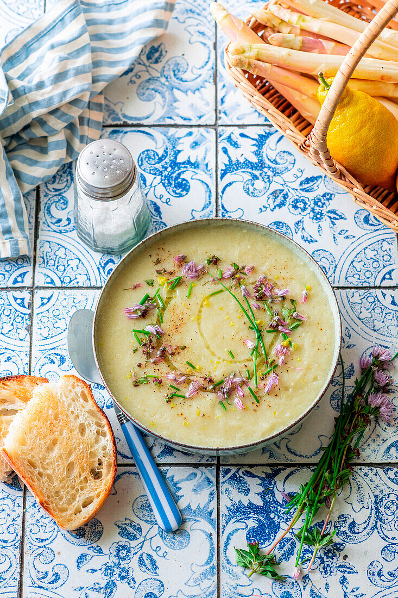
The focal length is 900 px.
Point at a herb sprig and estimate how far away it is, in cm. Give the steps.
Position in the image: (338, 456)
Opposite edges: (260, 571), (387, 352)
Span in the image = √((387 − 260)² + (571 − 352)²) = 253 px
Real span ≈ 20.3 cm
Distance = focal length × real span / span in the image = 900 × 20.3 / 253 = 72.2 cm
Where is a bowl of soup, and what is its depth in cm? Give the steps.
Position in the image: (216, 335)
Opposite edges: (93, 342), (340, 328)
Span in the image = √((340 − 93)² + (342 − 328)²) = 247 px
Real span ≈ 19.4 cm
Distance = focal length × real span / span in the image = 900 × 19.4 / 247 = 70.7 cm
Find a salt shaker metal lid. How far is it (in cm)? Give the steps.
Position in the image: (105, 169)
Opposite edges: (101, 139), (110, 200)
Span in the image = √((110 − 101)² + (200 − 139)²) = 62 px
Real span ≈ 4.7 cm
Distance = focal length × real span / span in the image = 900 × 4.7 / 62 = 68.2 cm
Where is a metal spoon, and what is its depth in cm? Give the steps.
Position in the image: (128, 429)
Opposite edges: (71, 318), (175, 530)
Span in the image = √((175 − 71)² + (530 − 318)²) = 236 px
Real span ≈ 18.9 cm
Distance = focal length × real span / span in the image = 900 × 18.9 / 236 = 72.1 cm
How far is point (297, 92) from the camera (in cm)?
75.8
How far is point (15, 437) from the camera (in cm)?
69.6
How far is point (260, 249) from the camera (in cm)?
73.0
